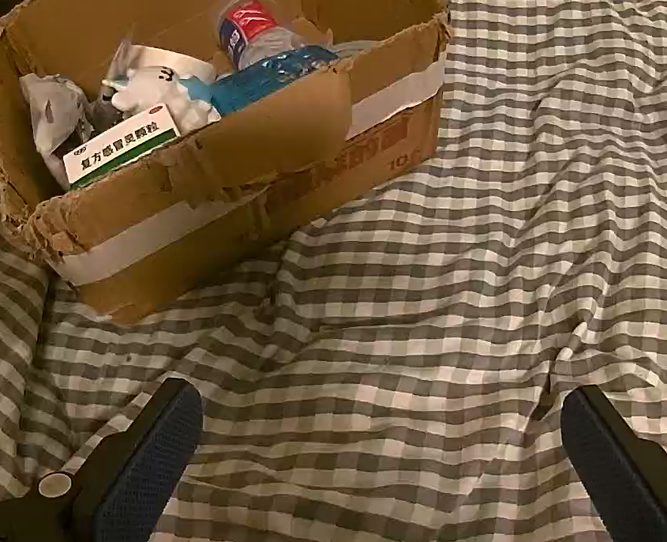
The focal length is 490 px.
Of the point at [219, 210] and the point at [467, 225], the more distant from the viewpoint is the point at [467, 225].
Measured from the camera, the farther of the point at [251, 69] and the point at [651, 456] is the point at [251, 69].
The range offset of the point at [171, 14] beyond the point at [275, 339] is 0.06 metres.
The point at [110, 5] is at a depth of 0.32 metres.
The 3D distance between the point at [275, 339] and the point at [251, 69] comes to 0.19 metres.
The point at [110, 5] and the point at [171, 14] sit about 0.06 metres from each other.
